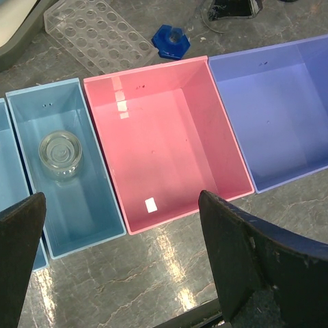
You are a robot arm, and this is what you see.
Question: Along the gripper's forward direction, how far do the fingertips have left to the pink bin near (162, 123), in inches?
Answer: 7.7in

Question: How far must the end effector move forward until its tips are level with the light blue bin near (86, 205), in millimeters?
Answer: 90mm

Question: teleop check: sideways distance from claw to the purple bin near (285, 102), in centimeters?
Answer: 24.9cm right

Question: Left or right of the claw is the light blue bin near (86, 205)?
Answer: Left

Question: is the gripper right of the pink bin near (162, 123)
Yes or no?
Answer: No

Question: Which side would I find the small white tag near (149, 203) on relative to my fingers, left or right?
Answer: Right

